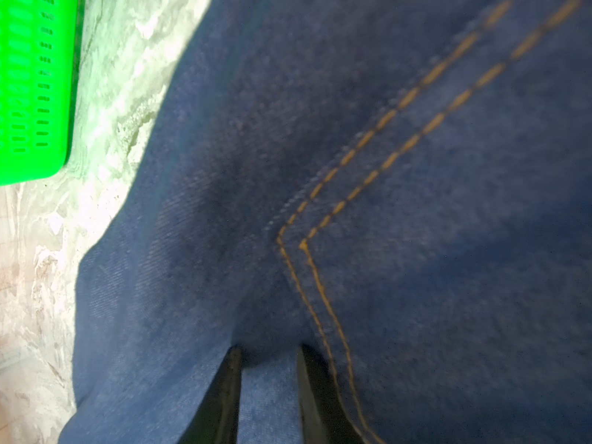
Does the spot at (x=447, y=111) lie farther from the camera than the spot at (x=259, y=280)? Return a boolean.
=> false
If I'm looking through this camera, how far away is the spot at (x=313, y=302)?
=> 0.086 metres
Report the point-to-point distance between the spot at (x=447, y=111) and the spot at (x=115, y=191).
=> 0.176 metres
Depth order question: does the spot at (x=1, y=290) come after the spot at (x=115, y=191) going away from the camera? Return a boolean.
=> true
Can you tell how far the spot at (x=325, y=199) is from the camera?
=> 0.079 metres
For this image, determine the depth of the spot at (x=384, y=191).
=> 0.070 metres
